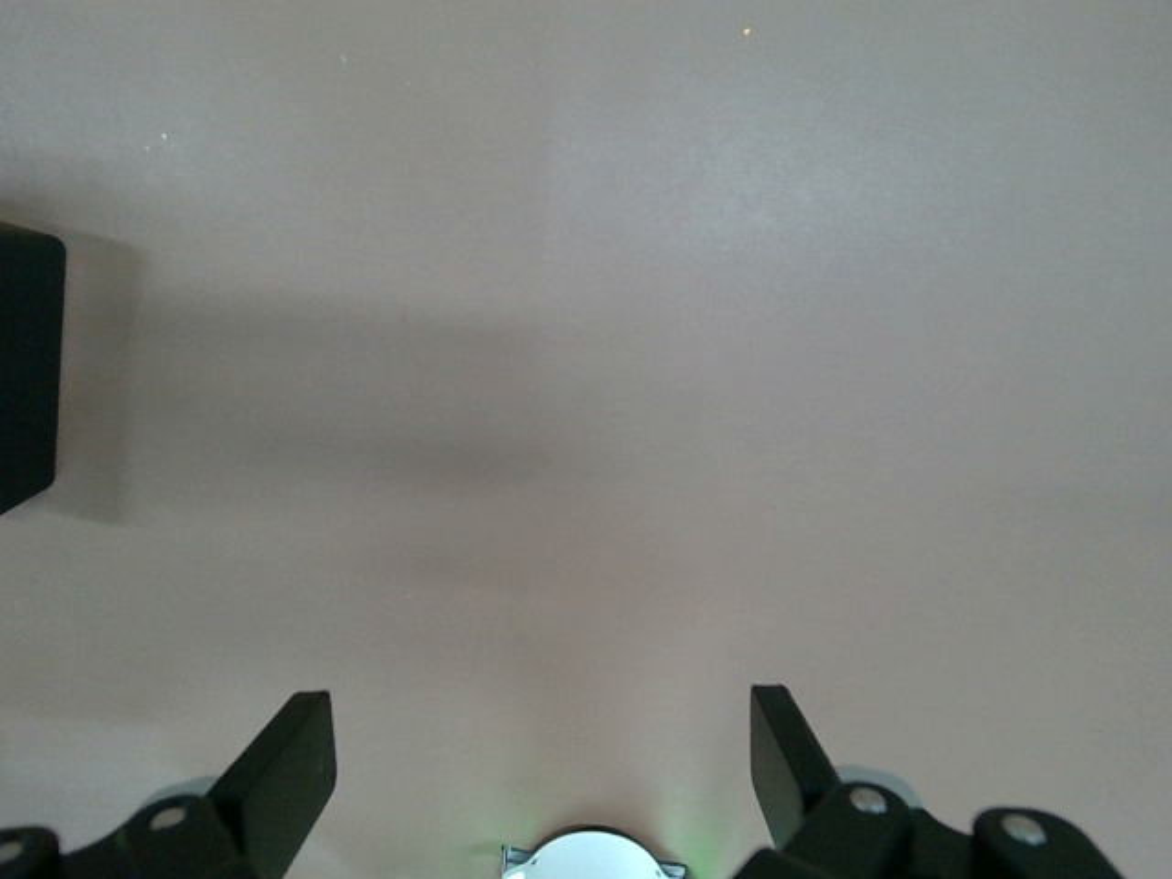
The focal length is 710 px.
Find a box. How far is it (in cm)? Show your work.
Position in the image: (28, 365)
Endpoints: (33, 231), (33, 495)
Apparent size = 495 - 231 = 264 px
Real size ≈ 21.9 cm
Distance = focal length × real size / apparent size = 710 × 21.9 / 264 = 58.9 cm
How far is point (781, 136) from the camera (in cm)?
53.1
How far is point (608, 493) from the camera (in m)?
0.615
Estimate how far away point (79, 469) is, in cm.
62.9
